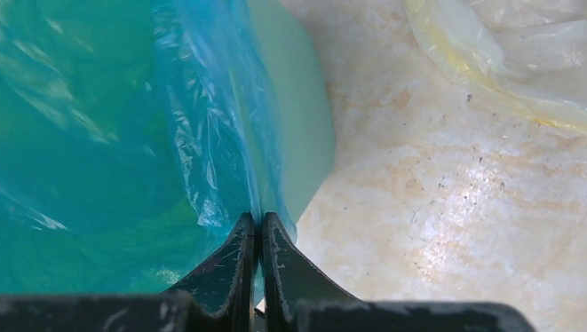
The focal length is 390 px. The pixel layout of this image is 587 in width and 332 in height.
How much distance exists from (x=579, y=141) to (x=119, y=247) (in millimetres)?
367

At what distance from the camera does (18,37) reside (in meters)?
0.20

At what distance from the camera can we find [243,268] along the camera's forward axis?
0.300ft

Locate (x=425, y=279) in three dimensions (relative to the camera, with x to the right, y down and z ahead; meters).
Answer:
(0.129, 0.111, 0.385)

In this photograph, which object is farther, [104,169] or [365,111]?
[365,111]

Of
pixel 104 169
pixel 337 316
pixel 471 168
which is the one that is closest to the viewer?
pixel 337 316

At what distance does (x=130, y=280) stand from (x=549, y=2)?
1.222ft

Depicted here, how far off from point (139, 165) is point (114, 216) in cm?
3.5

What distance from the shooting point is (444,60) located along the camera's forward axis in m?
0.32

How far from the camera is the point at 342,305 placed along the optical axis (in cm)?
3.3

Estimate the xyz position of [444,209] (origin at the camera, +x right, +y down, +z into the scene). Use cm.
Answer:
(14.2, 4.2, 37.0)

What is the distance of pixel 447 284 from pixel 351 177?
0.14 m

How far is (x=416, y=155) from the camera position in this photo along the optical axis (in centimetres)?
36.9

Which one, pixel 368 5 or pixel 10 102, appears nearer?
pixel 10 102

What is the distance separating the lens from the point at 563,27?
31.6 cm

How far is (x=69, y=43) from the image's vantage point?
0.681 feet

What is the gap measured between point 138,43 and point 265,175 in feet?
0.43

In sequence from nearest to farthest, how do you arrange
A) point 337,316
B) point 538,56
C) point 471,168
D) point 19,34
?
point 337,316 < point 19,34 < point 538,56 < point 471,168

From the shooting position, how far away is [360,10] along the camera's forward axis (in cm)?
36.2

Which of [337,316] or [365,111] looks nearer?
[337,316]

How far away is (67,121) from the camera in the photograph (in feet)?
0.73

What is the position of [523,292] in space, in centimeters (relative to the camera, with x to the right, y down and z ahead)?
(21.1, 11.7, 36.3)
